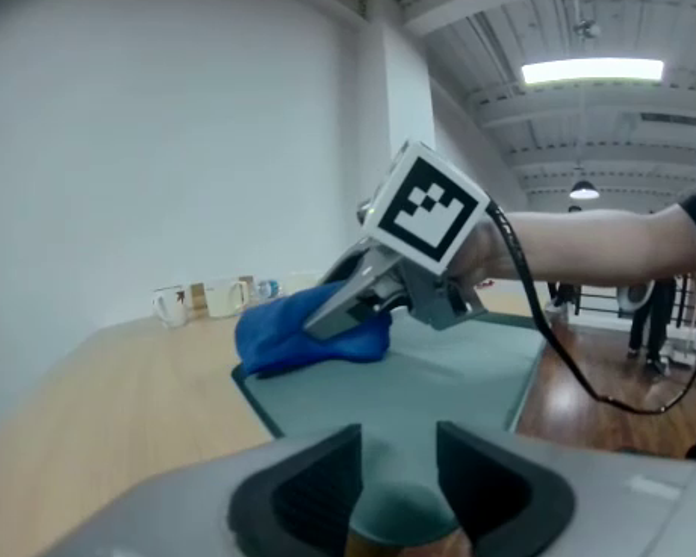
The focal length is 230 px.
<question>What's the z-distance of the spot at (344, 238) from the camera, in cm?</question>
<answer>129.3 centimetres.</answer>
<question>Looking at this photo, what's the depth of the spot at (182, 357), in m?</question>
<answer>0.288 metres.</answer>
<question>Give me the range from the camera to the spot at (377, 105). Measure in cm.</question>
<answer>119.3 centimetres.</answer>
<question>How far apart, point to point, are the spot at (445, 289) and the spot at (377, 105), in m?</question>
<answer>1.457 metres.</answer>
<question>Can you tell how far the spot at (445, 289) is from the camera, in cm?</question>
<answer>16.2 centimetres.</answer>
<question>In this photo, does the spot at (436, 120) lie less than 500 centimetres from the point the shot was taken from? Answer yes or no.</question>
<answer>Yes.</answer>
